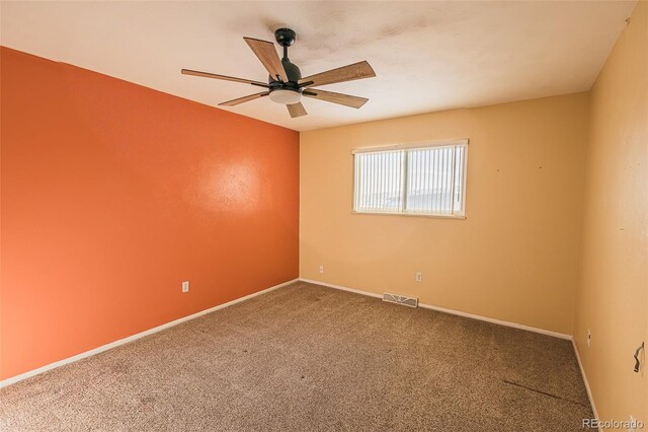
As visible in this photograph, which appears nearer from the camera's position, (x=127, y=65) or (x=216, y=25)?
(x=216, y=25)

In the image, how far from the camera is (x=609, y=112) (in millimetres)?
2150

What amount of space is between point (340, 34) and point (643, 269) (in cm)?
205

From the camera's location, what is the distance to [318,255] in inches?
193

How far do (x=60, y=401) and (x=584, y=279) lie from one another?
13.8ft

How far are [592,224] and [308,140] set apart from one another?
12.1 ft

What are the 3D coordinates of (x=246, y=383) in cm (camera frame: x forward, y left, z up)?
(230, 59, -128)

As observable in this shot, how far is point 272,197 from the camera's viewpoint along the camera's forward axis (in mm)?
4547

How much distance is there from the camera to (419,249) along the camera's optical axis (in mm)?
3957

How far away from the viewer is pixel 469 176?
11.7 ft

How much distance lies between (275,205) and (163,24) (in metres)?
2.92

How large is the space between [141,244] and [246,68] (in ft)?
6.55

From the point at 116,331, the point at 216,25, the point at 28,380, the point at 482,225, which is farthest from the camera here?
the point at 482,225

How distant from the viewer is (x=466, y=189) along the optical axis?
11.8 ft

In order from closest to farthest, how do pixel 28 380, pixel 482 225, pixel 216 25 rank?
1. pixel 216 25
2. pixel 28 380
3. pixel 482 225

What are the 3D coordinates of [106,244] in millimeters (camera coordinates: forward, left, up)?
(2766, 1993, -265)

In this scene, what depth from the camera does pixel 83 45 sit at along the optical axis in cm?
215

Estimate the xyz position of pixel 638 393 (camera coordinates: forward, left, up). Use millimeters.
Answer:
(1317, -1374, -777)

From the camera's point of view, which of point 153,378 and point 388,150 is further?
point 388,150

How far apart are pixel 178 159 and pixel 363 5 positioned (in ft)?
8.19

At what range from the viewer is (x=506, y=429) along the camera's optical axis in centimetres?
186

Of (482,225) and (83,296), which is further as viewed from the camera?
(482,225)

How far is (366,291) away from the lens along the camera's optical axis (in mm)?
4453
